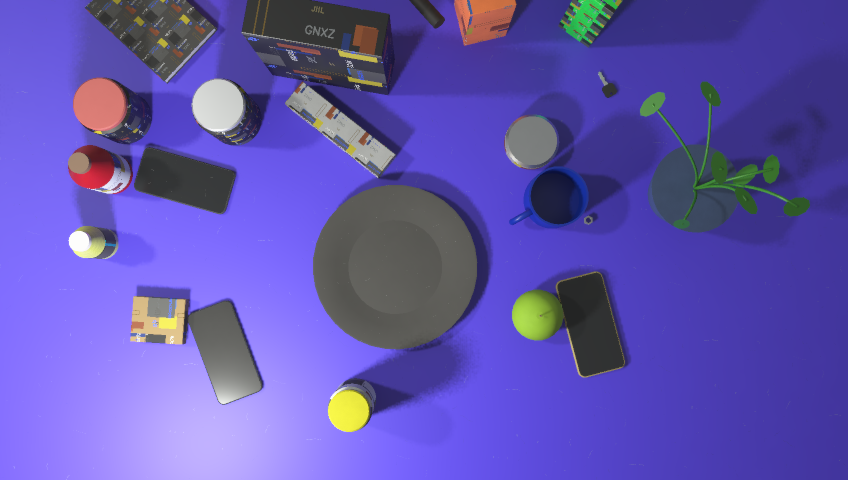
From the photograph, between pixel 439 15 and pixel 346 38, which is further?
pixel 439 15

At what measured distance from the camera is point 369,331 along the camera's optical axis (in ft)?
5.43

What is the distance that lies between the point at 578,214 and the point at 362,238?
1.125ft

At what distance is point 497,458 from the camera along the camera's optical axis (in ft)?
5.46

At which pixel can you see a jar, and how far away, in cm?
[112, 110], 153.6 cm

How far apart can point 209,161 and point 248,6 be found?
360 millimetres

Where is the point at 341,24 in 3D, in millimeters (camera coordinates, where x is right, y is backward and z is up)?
(-109, -1391, 286)

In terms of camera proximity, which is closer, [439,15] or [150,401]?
[439,15]

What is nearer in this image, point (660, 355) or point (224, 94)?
point (224, 94)

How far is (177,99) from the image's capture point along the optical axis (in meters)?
1.68

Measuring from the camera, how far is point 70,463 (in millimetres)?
1663

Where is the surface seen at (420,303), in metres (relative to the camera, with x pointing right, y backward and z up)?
(-0.006, -1.670, -0.101)

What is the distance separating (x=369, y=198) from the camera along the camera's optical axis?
166.0cm

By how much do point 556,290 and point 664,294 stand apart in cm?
17.3

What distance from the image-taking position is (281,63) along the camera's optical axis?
156.6 cm

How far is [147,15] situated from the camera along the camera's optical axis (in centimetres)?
166.7

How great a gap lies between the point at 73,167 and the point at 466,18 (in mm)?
610

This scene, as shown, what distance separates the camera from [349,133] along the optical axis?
164.3 cm
